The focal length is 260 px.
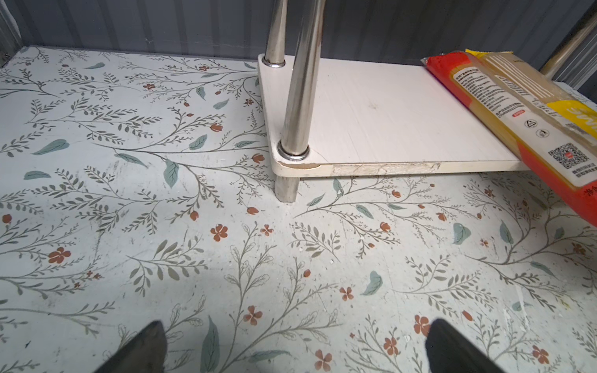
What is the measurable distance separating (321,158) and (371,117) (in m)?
0.10

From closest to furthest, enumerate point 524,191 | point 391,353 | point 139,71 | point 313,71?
1. point 313,71
2. point 391,353
3. point 524,191
4. point 139,71

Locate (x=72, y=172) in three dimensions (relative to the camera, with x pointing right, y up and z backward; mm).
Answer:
(-232, 13, -269)

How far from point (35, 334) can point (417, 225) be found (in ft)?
1.12

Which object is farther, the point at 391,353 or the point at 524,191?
the point at 524,191

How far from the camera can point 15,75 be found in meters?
0.35

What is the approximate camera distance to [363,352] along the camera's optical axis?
21.0cm

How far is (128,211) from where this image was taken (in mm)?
253

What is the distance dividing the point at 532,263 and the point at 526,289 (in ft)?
0.12

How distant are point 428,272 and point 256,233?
0.17 meters

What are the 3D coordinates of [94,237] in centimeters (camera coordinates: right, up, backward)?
(-18.0, -4.2, -23.3)

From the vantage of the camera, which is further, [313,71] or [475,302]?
[475,302]

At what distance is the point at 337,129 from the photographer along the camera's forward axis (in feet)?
0.91

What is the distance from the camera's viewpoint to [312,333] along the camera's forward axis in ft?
0.70

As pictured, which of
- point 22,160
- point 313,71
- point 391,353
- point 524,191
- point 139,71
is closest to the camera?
point 313,71

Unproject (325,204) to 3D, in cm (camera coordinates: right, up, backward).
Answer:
(3.0, -1.8, -29.7)

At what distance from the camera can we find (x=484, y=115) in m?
0.32

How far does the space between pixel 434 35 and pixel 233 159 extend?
1.664ft

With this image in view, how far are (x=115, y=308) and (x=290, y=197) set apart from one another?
17.2 centimetres

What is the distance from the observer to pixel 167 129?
33.1 centimetres

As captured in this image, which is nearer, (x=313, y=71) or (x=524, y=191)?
(x=313, y=71)

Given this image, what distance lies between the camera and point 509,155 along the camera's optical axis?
0.30m

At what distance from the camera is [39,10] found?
405 mm
